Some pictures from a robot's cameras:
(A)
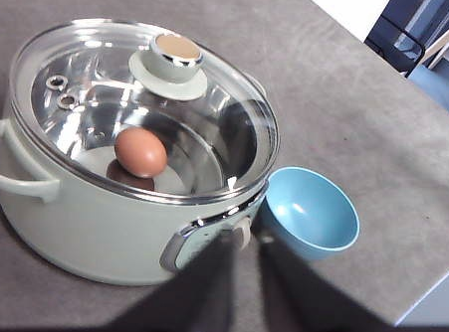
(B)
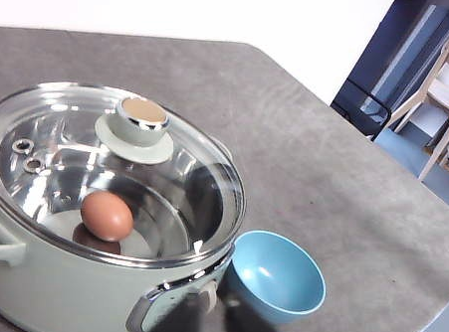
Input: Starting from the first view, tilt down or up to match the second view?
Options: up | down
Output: up
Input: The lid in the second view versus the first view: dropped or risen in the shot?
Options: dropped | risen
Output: dropped
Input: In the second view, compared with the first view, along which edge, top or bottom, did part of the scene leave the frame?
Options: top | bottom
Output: bottom
